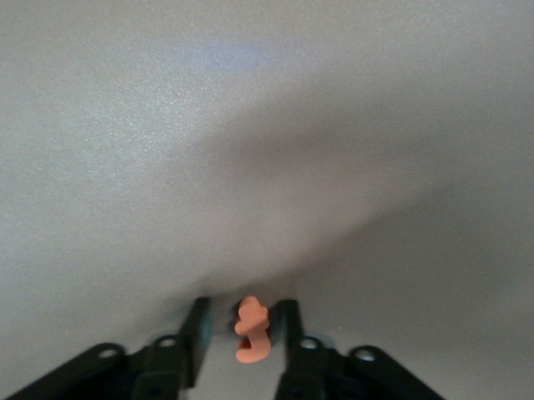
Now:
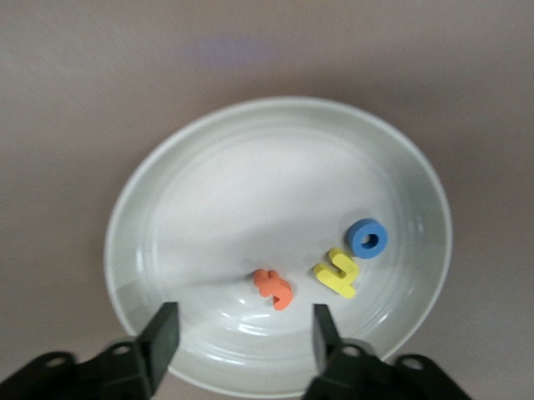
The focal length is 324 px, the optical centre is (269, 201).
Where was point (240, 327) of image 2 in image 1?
out of view
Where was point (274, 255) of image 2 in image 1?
out of view
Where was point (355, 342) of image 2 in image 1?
on the gripper
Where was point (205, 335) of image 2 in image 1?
out of view
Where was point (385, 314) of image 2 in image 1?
out of view
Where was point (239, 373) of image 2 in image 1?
out of view
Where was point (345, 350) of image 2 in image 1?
on the gripper
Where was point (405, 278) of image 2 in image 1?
out of view
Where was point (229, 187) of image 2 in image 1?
out of view
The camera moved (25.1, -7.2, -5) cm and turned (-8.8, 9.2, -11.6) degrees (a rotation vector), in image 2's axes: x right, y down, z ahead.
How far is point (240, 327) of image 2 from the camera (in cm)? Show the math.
Match in image 1: out of view, so can't triangulate
Depth by eye ≈ 22.5 cm
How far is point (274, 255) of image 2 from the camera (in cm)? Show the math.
Match in image 1: out of view, so can't triangulate
Depth by eye ≈ 20.8 cm
